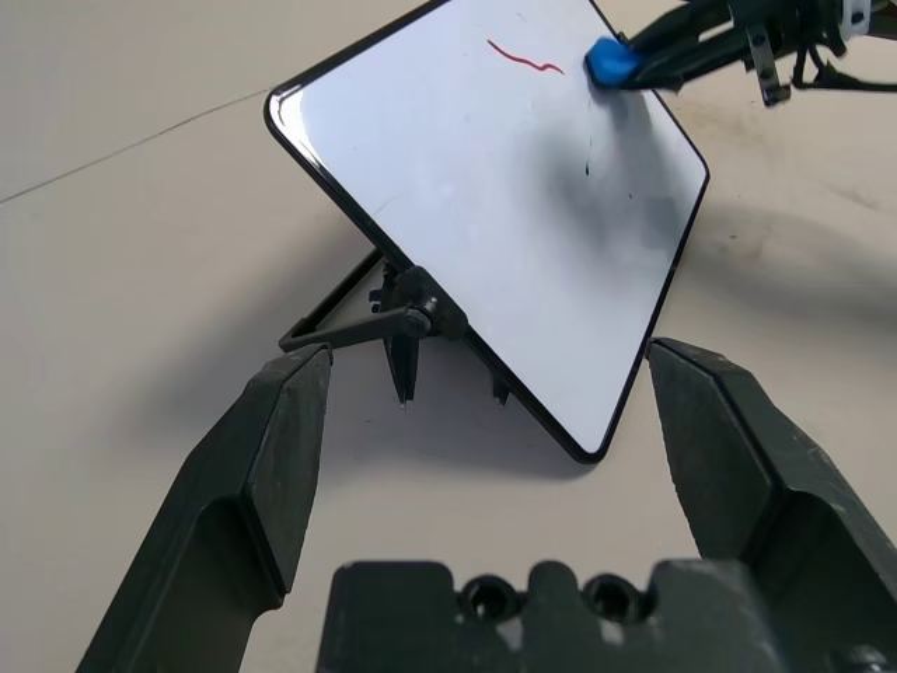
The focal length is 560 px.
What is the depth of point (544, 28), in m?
0.325
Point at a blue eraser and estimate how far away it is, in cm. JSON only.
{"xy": [611, 62], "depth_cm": 33.5}
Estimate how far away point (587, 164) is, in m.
0.312
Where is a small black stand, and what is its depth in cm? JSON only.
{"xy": [412, 309], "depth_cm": 21.3}
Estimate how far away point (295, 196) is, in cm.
38.1
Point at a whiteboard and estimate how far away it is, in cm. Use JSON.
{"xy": [543, 192], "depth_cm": 27.8}
